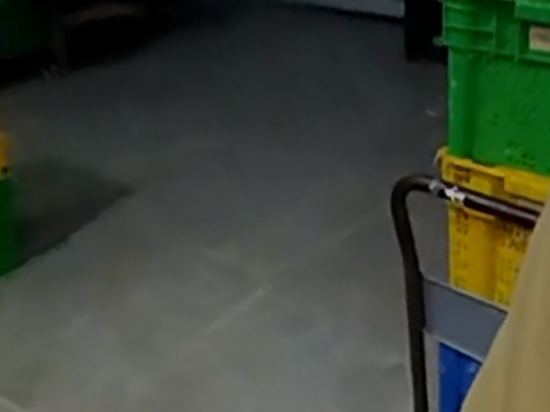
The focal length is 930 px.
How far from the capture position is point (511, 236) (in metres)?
1.699

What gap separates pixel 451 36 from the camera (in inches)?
64.19

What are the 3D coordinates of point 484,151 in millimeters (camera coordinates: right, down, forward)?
(379, -100, 1669)

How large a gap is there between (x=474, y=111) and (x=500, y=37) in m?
0.146

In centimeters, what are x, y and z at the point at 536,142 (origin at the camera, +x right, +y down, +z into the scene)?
(46.0, -11.3, 161.1)

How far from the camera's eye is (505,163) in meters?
1.651

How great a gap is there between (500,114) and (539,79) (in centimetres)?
9.4

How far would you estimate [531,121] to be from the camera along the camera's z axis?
1603 millimetres

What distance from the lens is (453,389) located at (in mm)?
1820

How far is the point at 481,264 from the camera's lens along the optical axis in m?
1.711

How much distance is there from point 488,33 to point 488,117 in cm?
14.9

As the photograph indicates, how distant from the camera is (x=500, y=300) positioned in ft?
5.367

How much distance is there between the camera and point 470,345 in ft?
5.825

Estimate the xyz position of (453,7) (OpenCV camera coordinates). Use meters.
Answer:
(0.316, -0.352, 1.636)

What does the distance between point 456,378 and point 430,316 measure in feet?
0.434

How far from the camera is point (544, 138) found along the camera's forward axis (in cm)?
160.4

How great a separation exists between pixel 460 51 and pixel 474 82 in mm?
60

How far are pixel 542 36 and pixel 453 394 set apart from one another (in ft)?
2.411
